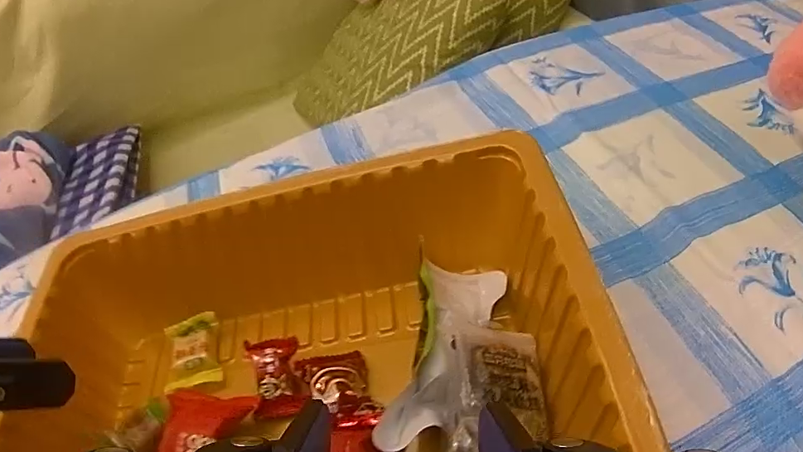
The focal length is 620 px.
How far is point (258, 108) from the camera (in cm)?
121.6
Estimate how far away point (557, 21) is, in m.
0.91
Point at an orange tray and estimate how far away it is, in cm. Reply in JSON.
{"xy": [315, 256], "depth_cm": 32.5}
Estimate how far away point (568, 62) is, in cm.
46.6
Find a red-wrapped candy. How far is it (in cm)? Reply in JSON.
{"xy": [278, 383], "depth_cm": 28.2}
